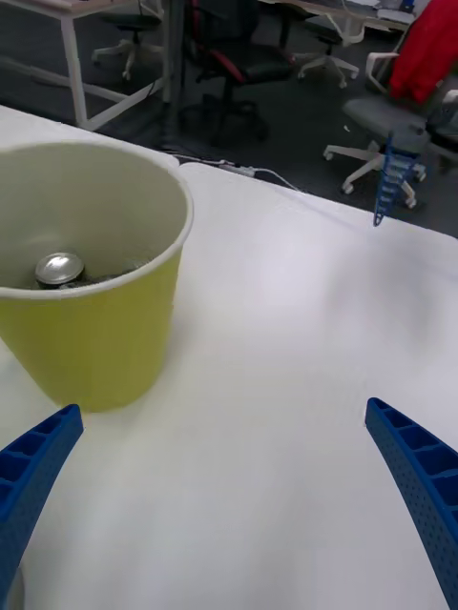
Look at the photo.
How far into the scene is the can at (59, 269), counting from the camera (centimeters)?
41 cm
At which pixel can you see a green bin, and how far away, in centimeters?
(95, 334), 29 cm
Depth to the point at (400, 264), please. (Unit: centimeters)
66 cm
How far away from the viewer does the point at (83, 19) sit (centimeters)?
397 cm
